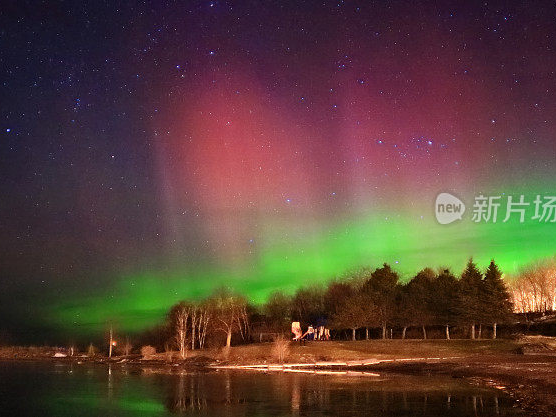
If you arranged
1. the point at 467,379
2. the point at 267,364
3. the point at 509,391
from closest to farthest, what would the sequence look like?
the point at 509,391, the point at 467,379, the point at 267,364

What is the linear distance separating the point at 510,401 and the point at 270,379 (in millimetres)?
24023

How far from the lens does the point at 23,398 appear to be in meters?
40.4

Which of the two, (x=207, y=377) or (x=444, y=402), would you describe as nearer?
(x=444, y=402)

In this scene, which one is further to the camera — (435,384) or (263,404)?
(435,384)

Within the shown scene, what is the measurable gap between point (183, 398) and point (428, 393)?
1630 centimetres

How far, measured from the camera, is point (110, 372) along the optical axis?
72644 millimetres

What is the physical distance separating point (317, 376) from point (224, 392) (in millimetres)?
15869

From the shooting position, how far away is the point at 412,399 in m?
35.8

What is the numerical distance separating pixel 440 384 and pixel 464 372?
40.0 feet

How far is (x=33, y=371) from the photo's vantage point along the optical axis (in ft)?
253

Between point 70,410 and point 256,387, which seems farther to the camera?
point 256,387

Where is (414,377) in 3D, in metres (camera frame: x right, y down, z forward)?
(12.42, 15.45, 53.70)

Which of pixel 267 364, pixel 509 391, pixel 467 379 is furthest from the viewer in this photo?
pixel 267 364

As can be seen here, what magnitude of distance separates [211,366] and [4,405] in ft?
145

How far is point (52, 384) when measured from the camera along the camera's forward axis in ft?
175

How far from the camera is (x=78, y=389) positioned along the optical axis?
4752 centimetres

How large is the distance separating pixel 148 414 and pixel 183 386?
58.6 feet

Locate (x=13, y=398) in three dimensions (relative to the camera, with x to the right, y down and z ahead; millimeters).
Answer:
(-18691, 13449, 40558)

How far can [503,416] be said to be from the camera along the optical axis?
28.4 meters

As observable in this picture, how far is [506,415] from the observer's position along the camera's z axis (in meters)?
28.8

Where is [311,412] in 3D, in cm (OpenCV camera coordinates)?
(169, 1040, 2978)

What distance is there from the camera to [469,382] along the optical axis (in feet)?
159
